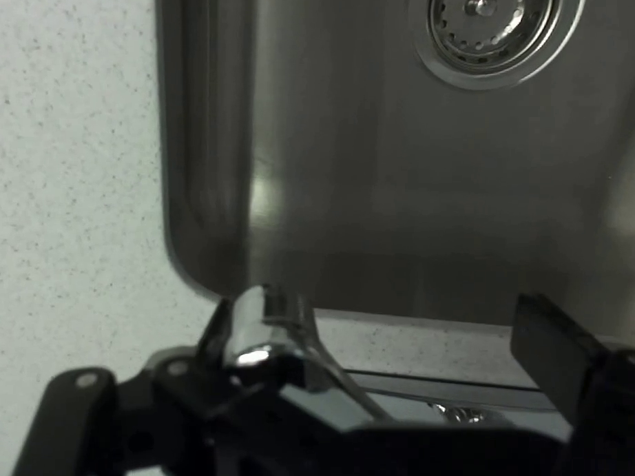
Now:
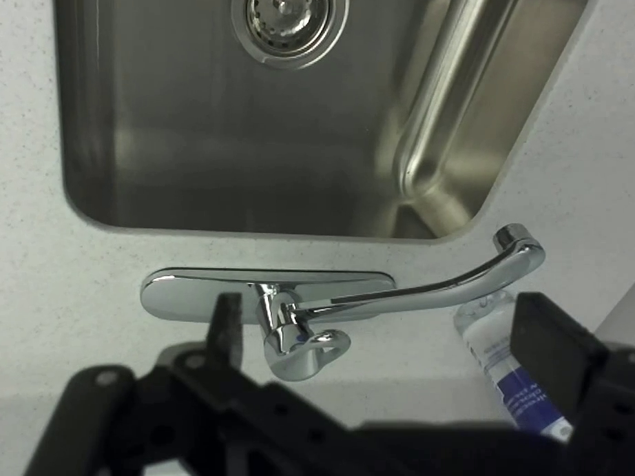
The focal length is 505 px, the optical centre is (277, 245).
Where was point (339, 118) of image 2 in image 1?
[564, 159]
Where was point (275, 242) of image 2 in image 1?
[479, 338]
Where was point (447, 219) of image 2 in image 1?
out of view
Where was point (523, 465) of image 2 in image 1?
on the gripper
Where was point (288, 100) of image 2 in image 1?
[486, 134]
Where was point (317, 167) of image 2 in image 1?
[527, 230]
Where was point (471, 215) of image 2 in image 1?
out of view
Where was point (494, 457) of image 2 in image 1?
on the gripper
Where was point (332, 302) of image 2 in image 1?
hidden
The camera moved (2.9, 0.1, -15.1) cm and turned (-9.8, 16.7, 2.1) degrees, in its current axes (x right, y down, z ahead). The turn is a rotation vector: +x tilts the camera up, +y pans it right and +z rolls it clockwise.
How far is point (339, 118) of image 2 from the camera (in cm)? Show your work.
Same point in image 1: (564, 159)
Lens distortion: small
With the camera's turn undone = (564, 159) rotated by (9.8, -16.7, -2.1) degrees = (396, 74)
Shift in x = 396 - 339 = 57 px
Pixels from centre = 396 - 277 = 119 px
Depth = (focal length × move right - pixels from centre × move ahead) / shift = (505 × 2.9 - 119 × (-15.1)) / 57 = (1464.5 - (-1796.9)) / 57 = 3261.4 / 57 = 57.2 cm
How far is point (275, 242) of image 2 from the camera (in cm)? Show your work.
Same point in image 1: (479, 338)
Lens distortion: small
With the camera's turn undone = (479, 338) rotated by (9.8, -16.7, -2.1) degrees = (322, 243)
Shift in x = 322 - 275 = 47 px
Pixels from centre = 322 - 277 = 45 px
Depth = (focal length × move right - pixels from centre × move ahead) / shift = (505 × 2.9 - 45 × (-15.1)) / 47 = (1464.5 - (-679.5)) / 47 = 2144 / 47 = 45.6 cm
